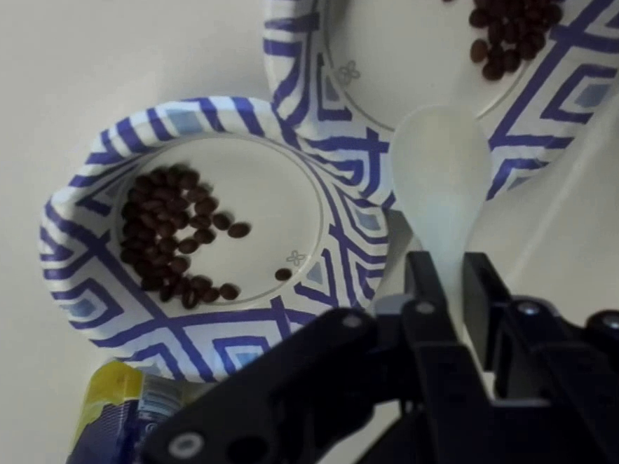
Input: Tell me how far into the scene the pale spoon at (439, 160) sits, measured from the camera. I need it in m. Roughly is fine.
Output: 0.19 meters
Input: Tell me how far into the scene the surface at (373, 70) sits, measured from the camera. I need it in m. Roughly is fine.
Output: 0.23 meters
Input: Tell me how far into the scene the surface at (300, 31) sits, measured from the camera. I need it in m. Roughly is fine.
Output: 0.19 meters
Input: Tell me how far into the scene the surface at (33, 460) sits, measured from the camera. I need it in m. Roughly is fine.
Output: 0.34 meters
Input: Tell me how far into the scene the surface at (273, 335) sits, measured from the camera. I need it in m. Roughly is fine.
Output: 0.28 meters
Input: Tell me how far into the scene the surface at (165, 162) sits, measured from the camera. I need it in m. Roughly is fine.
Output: 0.24 meters
